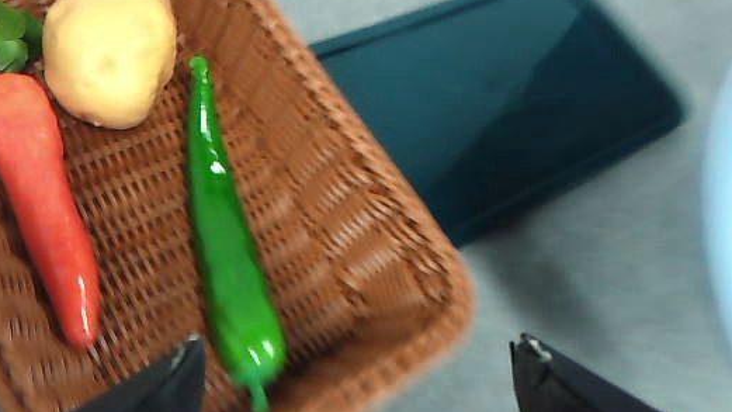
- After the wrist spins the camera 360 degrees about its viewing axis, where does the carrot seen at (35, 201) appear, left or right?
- left
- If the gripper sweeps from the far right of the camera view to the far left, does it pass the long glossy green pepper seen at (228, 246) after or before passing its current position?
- after
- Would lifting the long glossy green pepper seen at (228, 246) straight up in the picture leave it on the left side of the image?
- yes
